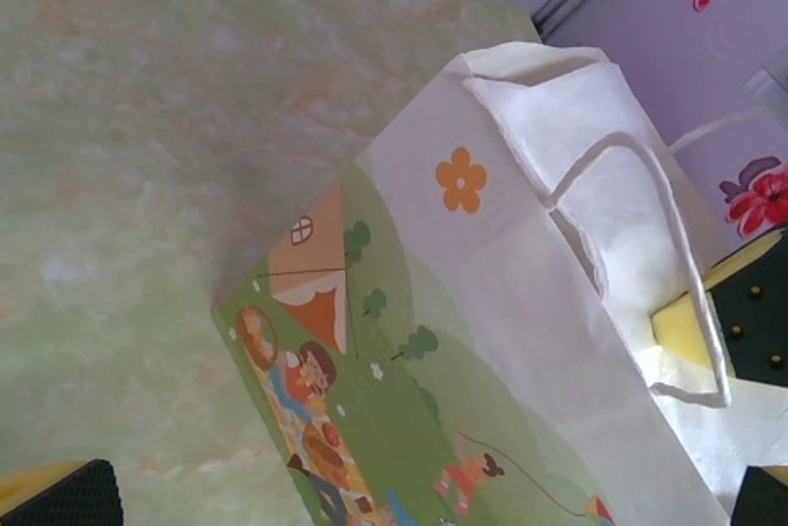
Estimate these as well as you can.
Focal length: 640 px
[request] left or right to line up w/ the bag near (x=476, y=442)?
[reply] right
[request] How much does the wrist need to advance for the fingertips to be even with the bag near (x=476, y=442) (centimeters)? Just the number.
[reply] 13.6
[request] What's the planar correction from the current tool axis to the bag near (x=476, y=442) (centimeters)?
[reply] right 2.2, down 13.6
